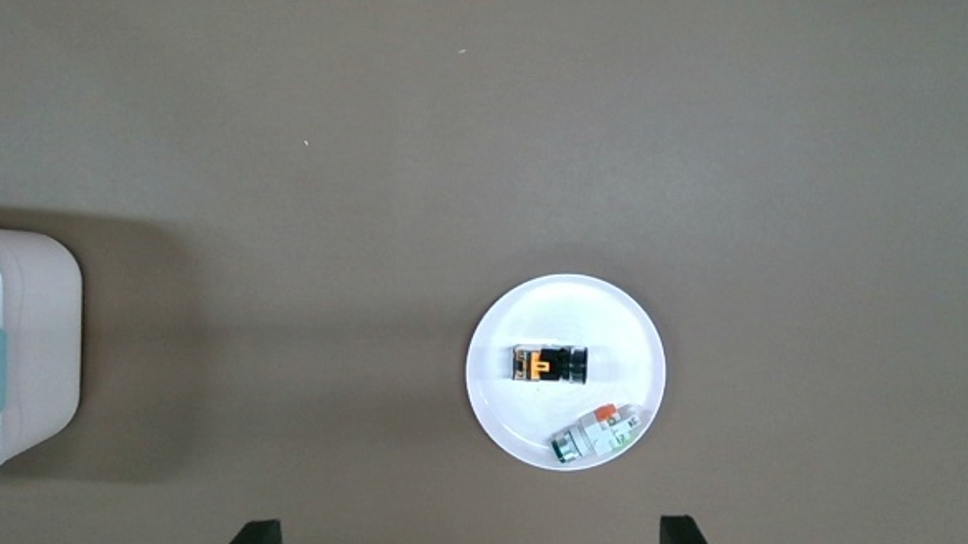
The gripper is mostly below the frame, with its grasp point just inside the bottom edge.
**What's the straight-line gap from fingertip to the white plate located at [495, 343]? A rough figure will do.**
The fingertips are 440 millimeters from the white plate.

**Is the orange switch right of the gripper or left of it?**
The orange switch? right.

**In the direction the gripper is pointing, how far off is the orange switch? A rough figure will do.**
Roughly 403 millimeters.

